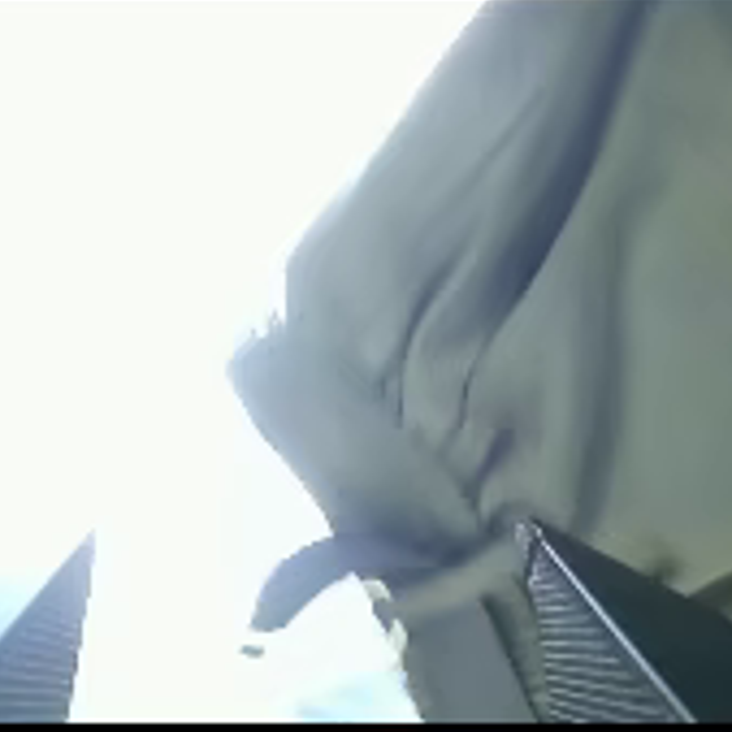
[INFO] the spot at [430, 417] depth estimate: 0.324 metres.
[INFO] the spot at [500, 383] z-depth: 0.324 metres.
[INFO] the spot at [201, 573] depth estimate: 0.343 metres.
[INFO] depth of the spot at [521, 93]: 0.293 metres.
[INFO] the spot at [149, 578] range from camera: 0.344 metres.
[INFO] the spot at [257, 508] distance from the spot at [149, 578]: 0.046 metres.
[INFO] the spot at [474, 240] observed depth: 0.305 metres.
